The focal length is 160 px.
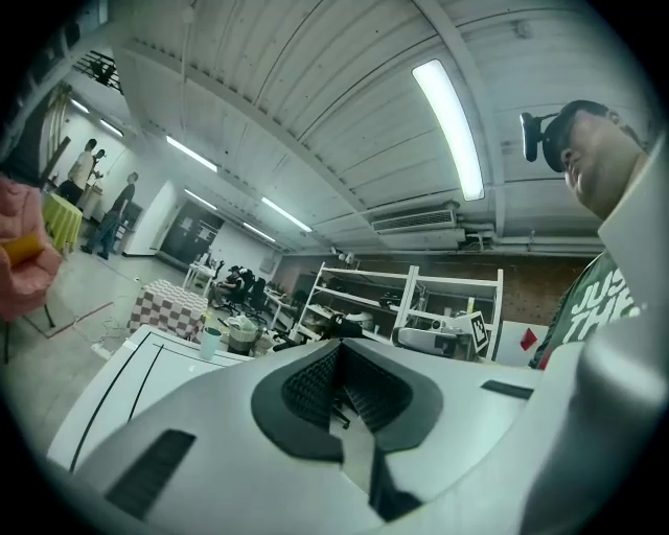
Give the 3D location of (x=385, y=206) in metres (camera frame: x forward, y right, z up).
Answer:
(2.249, 0.740, 0.873)

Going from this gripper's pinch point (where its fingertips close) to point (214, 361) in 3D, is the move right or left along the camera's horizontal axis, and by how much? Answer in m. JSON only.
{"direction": "left", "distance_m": 0.521}

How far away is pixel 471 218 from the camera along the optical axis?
1.779m

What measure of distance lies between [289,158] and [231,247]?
4508 mm

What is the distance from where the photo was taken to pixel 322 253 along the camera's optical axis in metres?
4.852

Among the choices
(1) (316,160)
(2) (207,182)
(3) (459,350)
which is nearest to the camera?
(3) (459,350)

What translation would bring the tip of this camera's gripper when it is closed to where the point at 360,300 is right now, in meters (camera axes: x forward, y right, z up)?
(2.217, 0.353, -0.495)

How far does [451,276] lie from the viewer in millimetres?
2093

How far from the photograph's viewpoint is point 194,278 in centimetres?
413.4

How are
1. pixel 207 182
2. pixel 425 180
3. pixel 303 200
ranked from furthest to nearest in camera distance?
pixel 207 182 → pixel 303 200 → pixel 425 180

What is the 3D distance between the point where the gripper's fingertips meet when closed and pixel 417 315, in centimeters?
186.3

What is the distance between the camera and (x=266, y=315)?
15.702 feet

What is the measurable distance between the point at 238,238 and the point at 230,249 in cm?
49.5

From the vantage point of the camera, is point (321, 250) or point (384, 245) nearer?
point (384, 245)

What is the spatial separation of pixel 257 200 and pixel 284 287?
3115 millimetres

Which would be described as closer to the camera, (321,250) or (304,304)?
(304,304)

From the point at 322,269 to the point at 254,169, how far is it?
2444 mm

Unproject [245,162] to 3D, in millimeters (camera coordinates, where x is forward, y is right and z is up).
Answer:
(2423, -1706, 1911)

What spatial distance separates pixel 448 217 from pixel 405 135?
1.119 m

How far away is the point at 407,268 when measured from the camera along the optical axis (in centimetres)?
270.4

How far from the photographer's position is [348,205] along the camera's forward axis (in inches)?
94.28

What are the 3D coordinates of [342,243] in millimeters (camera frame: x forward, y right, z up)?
(4416, 175, 569)

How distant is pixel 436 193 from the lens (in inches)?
67.88

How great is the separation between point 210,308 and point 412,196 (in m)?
4.452

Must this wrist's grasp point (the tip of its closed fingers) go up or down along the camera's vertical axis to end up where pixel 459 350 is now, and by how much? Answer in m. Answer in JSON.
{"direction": "down", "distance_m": 0.099}

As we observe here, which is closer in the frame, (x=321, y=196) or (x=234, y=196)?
(x=321, y=196)

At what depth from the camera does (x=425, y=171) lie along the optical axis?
1.536 metres
